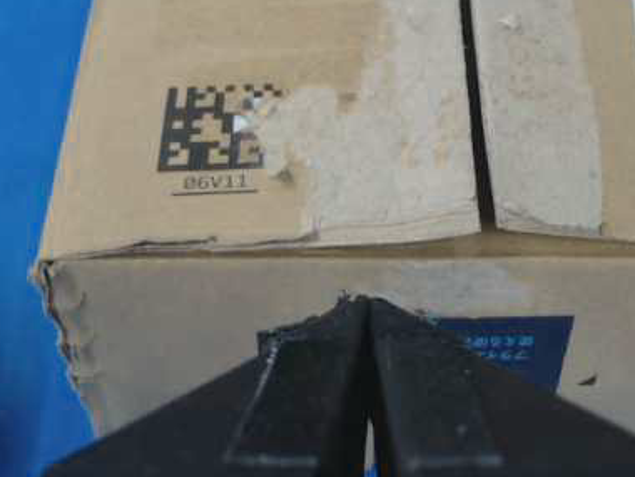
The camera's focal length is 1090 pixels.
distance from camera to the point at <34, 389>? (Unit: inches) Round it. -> Its depth is about 14 in.
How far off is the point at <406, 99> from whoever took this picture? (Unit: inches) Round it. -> Approximately 11 in.
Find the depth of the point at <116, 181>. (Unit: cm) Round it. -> It's roughly 26 cm from the lens.
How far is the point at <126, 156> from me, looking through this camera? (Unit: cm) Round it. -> Approximately 27 cm.
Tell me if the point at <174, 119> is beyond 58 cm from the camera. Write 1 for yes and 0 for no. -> 0
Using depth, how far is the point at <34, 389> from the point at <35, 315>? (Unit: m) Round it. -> My estimate is 0.03 m.
